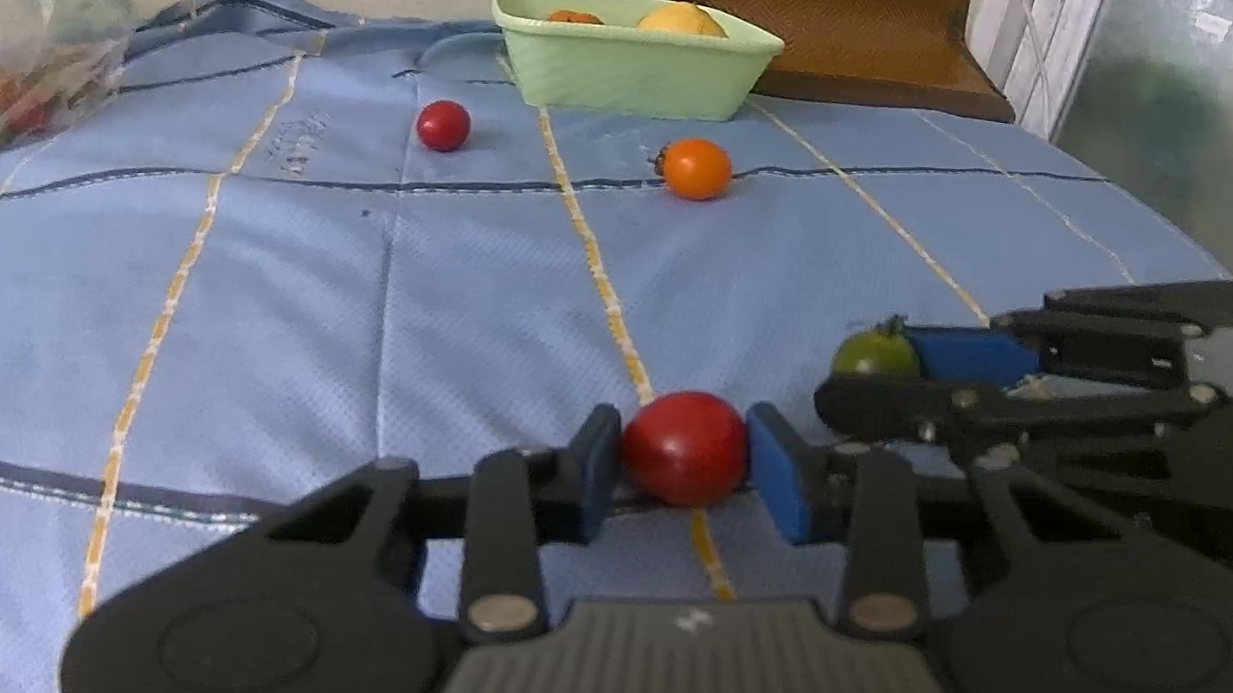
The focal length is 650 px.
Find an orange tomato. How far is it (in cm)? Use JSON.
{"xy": [696, 167], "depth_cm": 27.5}
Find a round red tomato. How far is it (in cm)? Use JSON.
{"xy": [683, 446], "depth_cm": 14.0}
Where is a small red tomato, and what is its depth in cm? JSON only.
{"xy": [443, 124], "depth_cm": 27.3}
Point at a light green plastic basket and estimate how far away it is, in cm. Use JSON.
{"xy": [625, 79], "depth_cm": 34.2}
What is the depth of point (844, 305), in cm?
23.6
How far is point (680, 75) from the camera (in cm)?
35.0
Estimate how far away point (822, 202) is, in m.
0.31
